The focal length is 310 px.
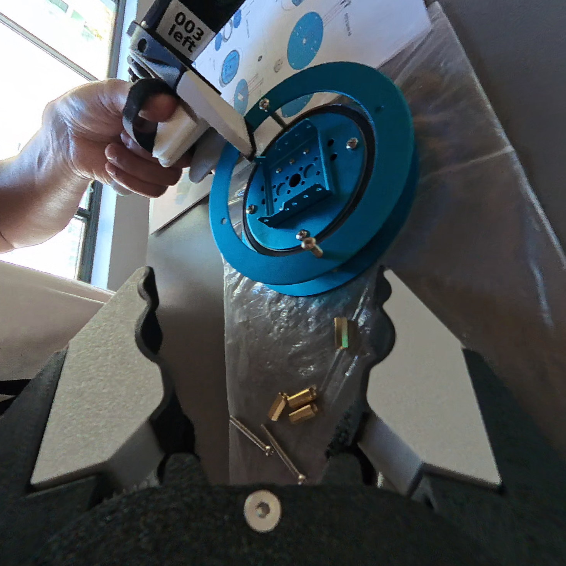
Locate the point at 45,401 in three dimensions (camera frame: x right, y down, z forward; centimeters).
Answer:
(-5.5, 2.7, 6.8)

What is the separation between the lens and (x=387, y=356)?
8.4cm

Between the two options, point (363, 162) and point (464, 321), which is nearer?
point (464, 321)

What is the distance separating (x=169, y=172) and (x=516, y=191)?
0.237 metres

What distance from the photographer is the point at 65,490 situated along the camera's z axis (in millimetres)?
53

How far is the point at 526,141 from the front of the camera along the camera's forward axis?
13.0 centimetres

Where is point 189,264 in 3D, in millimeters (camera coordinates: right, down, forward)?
(-83, -16, 270)

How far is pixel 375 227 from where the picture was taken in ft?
0.453

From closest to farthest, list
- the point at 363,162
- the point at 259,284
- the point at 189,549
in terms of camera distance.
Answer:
the point at 189,549, the point at 363,162, the point at 259,284

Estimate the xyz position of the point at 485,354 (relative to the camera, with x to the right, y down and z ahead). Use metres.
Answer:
(0.075, 0.027, 0.119)

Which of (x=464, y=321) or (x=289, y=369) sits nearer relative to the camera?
(x=464, y=321)

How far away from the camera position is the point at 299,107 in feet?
0.680

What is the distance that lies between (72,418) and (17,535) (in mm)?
22

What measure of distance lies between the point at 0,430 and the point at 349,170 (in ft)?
0.523

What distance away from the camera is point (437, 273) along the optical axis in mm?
137

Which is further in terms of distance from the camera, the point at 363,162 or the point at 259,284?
the point at 259,284

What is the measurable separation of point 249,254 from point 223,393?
0.313 ft

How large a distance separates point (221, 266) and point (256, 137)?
0.310 ft

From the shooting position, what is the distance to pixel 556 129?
12.5 centimetres

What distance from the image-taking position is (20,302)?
0.249m

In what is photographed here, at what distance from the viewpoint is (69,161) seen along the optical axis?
0.273 m

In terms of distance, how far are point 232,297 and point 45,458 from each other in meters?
0.167

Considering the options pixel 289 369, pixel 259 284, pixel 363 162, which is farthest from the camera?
pixel 259 284
